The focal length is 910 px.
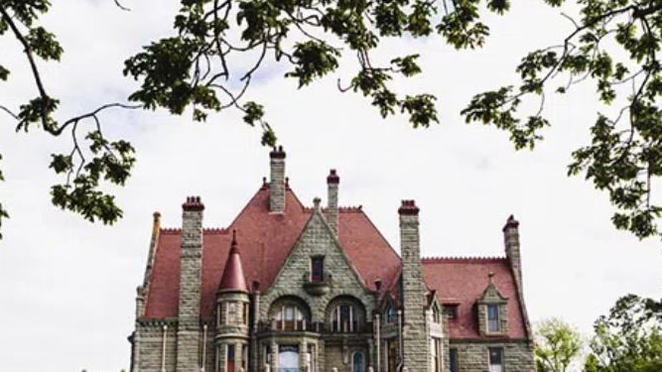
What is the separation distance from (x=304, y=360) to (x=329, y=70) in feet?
132

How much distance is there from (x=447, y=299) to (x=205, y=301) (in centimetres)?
1397

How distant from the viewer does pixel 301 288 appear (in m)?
49.3

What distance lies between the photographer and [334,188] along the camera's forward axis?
5415 centimetres

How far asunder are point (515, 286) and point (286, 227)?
1401 cm

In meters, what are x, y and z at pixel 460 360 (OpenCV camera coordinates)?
(7.21, 9.78, 50.64)

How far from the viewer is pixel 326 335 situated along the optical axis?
160ft

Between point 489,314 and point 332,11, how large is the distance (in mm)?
44581

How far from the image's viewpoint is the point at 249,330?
48602 millimetres

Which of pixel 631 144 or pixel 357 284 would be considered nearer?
pixel 631 144

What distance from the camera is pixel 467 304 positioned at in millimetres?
52702

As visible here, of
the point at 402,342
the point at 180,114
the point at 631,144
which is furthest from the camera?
the point at 402,342

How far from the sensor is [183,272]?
49.3 metres

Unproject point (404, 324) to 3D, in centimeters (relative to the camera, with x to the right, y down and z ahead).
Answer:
(388, 736, 4790)

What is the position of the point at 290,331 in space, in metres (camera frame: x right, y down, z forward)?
(-2.16, 7.72, 47.81)

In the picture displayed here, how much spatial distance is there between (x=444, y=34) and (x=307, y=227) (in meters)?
40.4

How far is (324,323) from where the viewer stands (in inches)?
1925

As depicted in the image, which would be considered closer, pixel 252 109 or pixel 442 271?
pixel 252 109

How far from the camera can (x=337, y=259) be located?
50001mm

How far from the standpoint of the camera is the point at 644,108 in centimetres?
1129

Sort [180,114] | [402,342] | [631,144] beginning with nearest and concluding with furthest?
[180,114], [631,144], [402,342]

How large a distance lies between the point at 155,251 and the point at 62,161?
45.1m
